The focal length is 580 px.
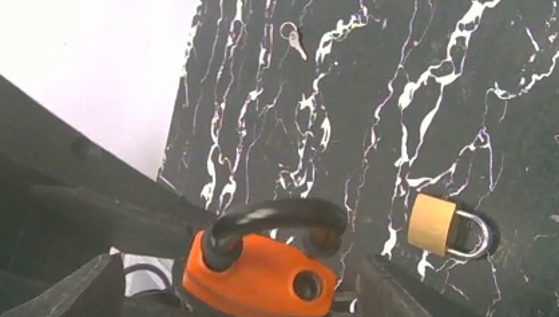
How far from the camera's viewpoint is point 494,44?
0.384 m

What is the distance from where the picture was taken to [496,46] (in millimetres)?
382

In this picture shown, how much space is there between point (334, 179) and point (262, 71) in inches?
6.07

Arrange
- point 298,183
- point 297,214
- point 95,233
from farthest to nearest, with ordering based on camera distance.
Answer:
point 298,183, point 95,233, point 297,214

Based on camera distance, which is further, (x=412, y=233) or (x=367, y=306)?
(x=412, y=233)

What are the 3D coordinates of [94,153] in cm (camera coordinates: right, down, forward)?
(-5.9, -0.2, 18.2)

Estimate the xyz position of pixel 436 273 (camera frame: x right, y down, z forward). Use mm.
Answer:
(108, 79, 401)

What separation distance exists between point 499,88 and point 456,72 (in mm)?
36

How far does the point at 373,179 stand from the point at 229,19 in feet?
0.918

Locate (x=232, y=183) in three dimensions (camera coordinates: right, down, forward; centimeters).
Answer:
(-5.0, 2.7, 60.8)

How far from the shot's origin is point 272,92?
565 millimetres

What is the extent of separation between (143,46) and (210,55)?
12.6 centimetres

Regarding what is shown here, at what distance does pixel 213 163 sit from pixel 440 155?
0.972ft

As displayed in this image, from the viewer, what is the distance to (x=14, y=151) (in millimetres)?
164

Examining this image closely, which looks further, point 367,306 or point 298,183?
point 298,183

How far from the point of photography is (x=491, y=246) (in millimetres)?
370

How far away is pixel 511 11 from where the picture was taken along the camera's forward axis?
376 millimetres

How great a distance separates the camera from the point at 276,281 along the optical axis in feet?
0.521

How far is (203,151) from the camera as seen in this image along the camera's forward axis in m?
0.655

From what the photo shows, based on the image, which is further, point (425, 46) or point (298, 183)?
point (298, 183)

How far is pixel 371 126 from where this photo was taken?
46.1 centimetres

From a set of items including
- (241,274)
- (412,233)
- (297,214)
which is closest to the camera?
(297,214)

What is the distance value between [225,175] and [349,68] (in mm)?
199
